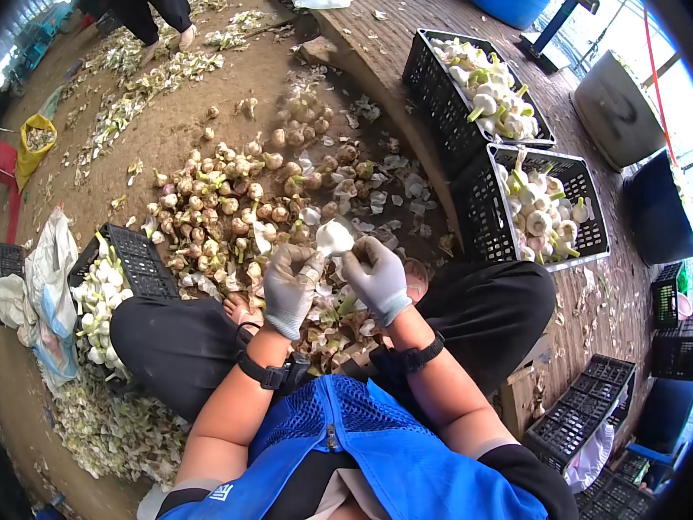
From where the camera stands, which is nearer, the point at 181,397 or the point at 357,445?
the point at 357,445

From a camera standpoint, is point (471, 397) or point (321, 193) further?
point (321, 193)

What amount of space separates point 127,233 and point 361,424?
800 mm

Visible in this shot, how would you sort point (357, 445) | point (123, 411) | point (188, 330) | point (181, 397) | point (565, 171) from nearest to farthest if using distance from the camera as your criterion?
1. point (357, 445)
2. point (181, 397)
3. point (188, 330)
4. point (123, 411)
5. point (565, 171)

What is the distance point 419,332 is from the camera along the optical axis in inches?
14.06

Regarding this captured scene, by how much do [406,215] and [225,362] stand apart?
2.104 feet

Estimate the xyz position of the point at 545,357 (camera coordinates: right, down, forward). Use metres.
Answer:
(0.656, 0.310, 0.643)

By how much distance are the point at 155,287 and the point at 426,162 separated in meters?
0.881

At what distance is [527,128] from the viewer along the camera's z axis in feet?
1.537

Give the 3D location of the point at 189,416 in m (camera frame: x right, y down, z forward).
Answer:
(-0.238, 0.244, 0.305)

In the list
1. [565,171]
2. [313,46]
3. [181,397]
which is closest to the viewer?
[181,397]

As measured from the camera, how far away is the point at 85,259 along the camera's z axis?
1.711 feet

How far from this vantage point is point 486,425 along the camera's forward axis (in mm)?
269

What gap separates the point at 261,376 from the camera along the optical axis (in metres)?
0.321

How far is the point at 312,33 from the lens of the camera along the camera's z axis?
909 millimetres

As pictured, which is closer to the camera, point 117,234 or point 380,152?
point 117,234

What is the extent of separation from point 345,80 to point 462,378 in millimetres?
1020

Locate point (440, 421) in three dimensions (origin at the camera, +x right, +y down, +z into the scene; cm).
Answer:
(14.5, 24.0, 32.7)

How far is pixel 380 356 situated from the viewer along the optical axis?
38.8 centimetres

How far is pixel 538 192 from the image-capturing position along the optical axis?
1.682ft

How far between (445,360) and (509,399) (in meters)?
0.585

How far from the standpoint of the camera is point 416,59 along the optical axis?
0.645 m

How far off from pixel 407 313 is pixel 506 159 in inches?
18.84
